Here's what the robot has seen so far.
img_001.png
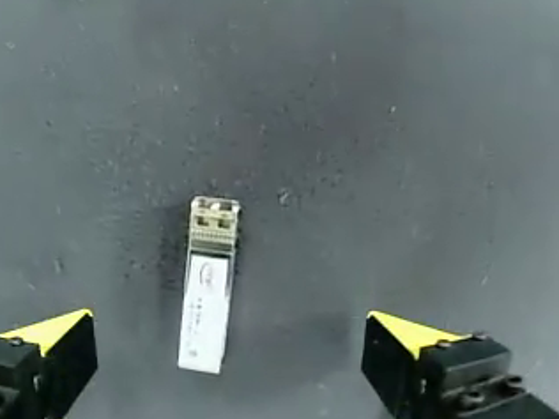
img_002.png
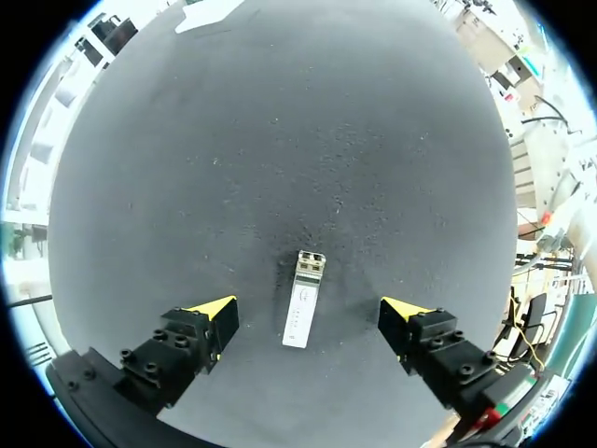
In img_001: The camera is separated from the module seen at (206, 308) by 10.7 cm.
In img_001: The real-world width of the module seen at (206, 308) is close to 1.4 cm.
